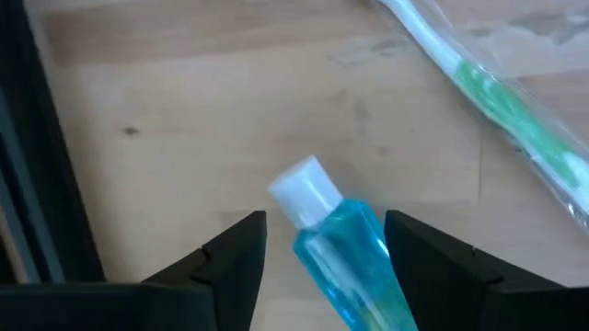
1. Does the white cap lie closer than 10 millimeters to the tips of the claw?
no
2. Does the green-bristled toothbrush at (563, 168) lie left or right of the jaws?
right
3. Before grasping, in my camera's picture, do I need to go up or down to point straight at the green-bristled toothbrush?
up
